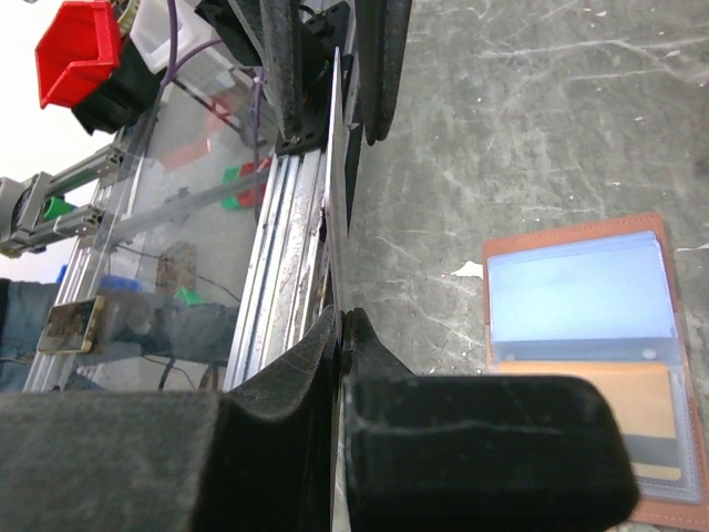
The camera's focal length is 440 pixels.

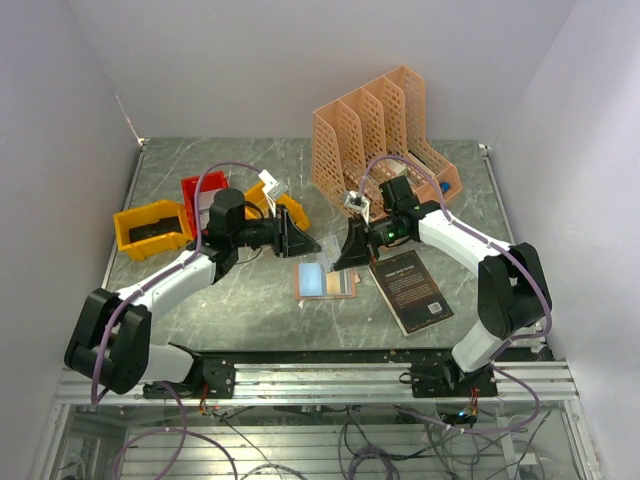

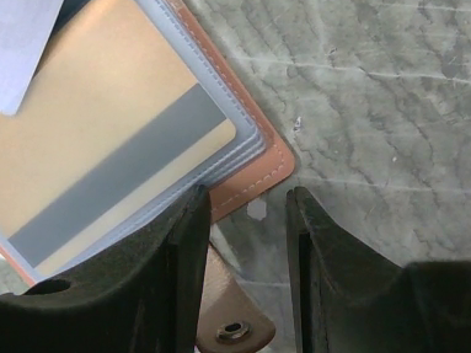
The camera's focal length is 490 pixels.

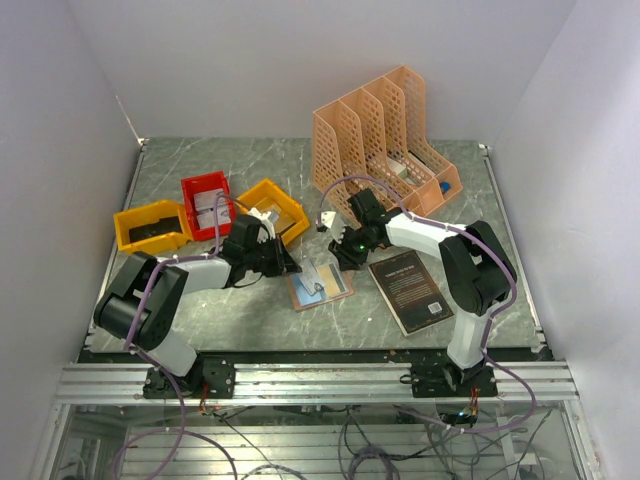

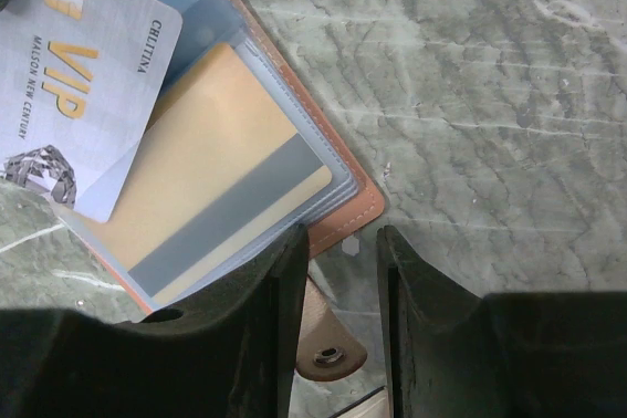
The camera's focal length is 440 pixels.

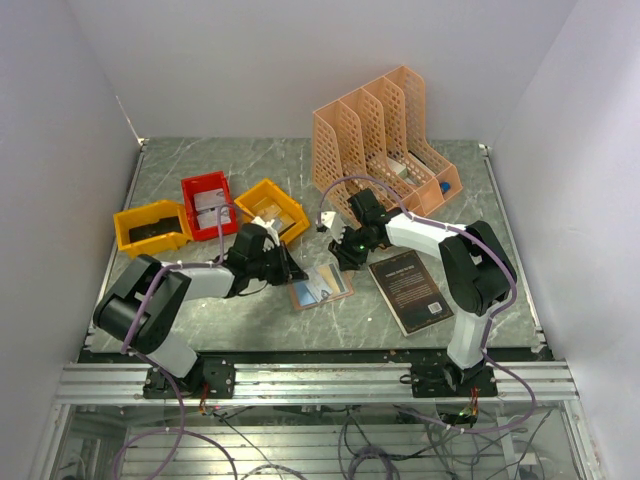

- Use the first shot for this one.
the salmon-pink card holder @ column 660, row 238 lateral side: right
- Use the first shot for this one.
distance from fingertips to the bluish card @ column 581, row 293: 6.5 inches
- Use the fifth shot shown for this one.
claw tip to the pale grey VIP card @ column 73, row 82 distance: 3.7 inches
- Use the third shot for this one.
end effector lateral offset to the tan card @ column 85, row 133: left: 2.0 inches
